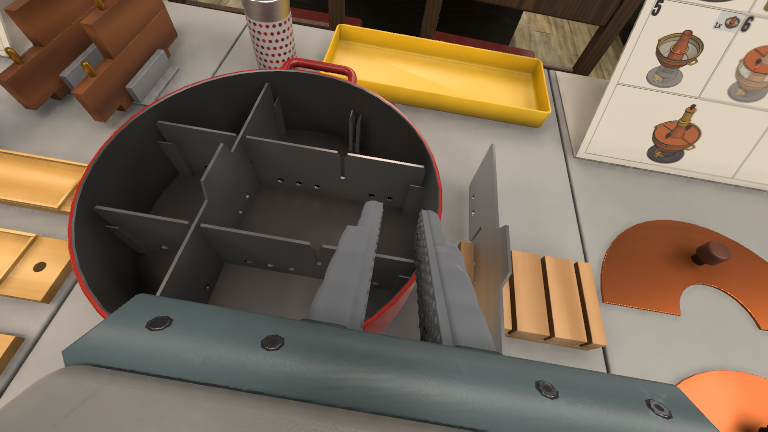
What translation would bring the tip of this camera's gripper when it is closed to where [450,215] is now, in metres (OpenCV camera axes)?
(0.067, -0.005, 0.171)

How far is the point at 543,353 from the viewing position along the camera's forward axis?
30.9 cm

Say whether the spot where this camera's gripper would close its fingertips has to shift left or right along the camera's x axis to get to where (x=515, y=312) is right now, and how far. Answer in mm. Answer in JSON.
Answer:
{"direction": "right", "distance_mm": 110}

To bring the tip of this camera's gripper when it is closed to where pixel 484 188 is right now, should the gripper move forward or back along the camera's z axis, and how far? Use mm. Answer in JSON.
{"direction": "forward", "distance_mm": 123}

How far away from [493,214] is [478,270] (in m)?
0.055

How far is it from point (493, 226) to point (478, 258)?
0.134ft

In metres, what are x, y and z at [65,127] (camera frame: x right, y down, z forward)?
(-0.377, -0.105, 0.390)

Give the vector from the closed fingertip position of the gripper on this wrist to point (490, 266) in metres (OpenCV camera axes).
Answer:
(0.080, 0.038, 0.069)

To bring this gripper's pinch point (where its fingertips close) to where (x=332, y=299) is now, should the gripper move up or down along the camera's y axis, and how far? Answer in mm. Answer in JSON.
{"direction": "down", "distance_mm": 22}

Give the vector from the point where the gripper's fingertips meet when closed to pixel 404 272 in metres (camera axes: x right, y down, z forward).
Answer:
(0.008, 0.043, 0.069)

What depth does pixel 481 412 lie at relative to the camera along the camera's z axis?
62mm

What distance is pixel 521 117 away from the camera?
456 millimetres

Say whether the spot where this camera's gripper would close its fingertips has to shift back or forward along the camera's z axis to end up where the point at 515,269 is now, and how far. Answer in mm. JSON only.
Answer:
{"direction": "forward", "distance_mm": 113}

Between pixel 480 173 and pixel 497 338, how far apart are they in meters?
0.179

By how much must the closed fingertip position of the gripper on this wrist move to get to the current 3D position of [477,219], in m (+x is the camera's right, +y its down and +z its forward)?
(0.086, -0.001, 0.129)

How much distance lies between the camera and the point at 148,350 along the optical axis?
62mm

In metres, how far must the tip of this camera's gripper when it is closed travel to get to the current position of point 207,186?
0.163

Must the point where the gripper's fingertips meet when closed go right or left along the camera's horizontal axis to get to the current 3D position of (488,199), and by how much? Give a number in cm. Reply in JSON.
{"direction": "right", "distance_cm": 9.0}

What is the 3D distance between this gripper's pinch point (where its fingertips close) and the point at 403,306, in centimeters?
13.9

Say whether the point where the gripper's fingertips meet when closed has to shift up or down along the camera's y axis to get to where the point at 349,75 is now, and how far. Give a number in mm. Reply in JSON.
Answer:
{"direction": "up", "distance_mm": 161}
